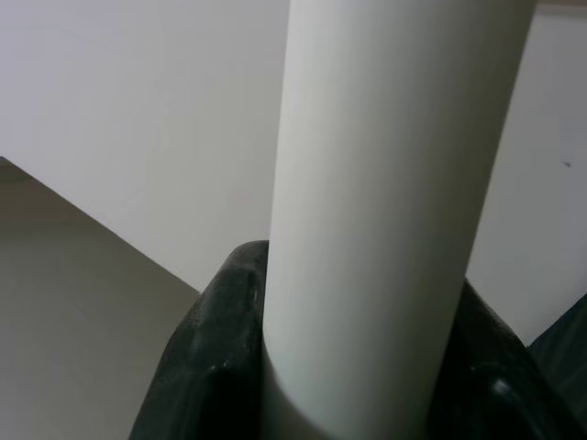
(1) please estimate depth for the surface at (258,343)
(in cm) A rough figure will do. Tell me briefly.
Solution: 6 cm.
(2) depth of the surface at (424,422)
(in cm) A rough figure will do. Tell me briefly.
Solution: It's about 6 cm away.
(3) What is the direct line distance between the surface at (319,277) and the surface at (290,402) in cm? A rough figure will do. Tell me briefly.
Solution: That's roughly 2 cm.
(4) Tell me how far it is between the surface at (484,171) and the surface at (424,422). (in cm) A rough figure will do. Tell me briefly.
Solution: About 4 cm apart.
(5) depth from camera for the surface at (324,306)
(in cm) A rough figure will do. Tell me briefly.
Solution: It's about 5 cm away.
